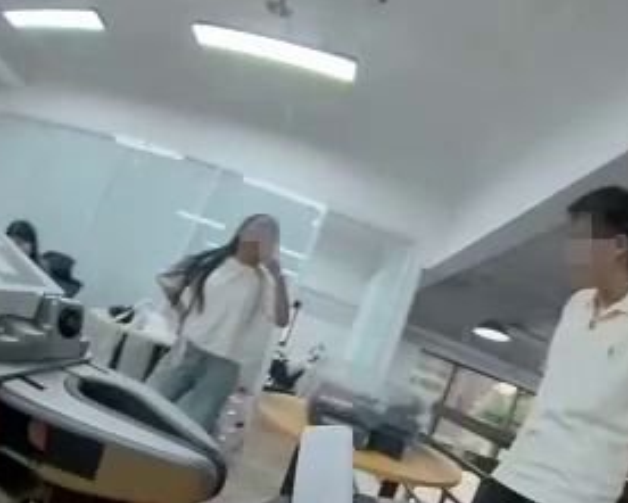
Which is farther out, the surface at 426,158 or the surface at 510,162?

surface at 426,158

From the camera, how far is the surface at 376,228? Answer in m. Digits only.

3.7

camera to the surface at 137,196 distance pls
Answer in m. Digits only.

3.7

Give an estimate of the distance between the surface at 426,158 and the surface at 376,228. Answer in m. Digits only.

0.9

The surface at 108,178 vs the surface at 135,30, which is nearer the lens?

surface at 135,30

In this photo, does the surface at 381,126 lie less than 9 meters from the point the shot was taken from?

yep

